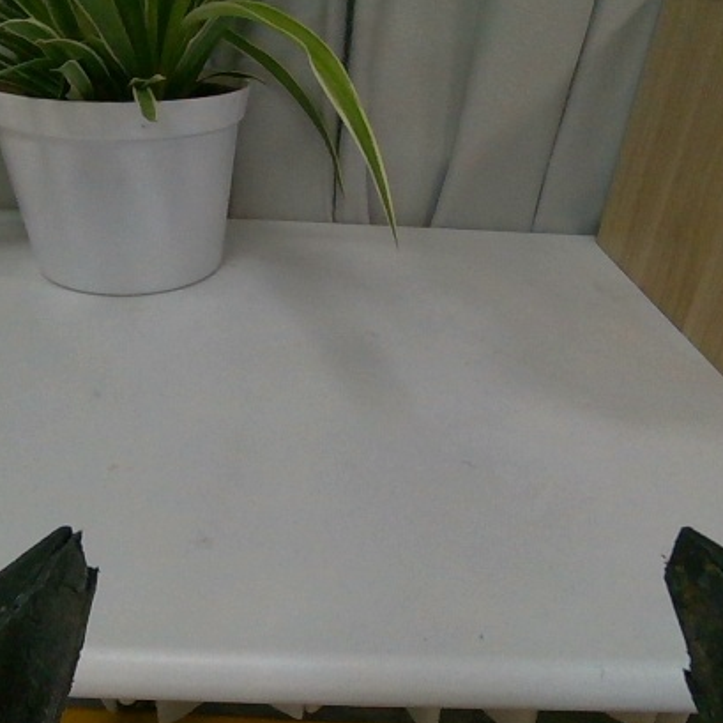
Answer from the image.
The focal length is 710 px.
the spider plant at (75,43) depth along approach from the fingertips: 34.8 cm
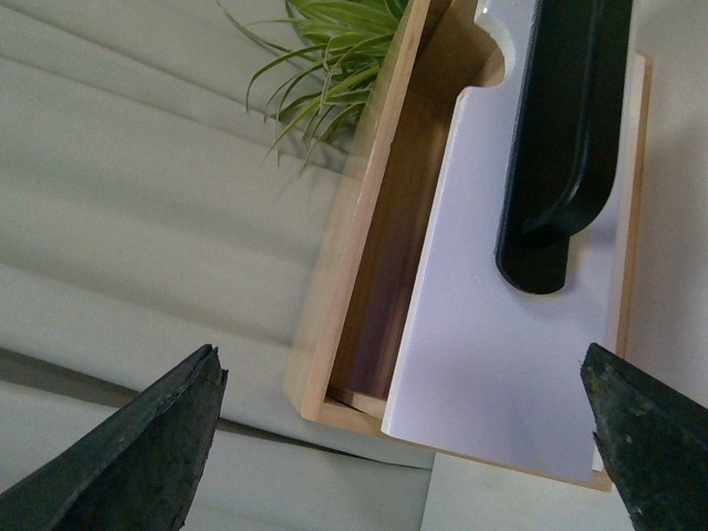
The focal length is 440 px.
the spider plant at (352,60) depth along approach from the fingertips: 43.5 cm
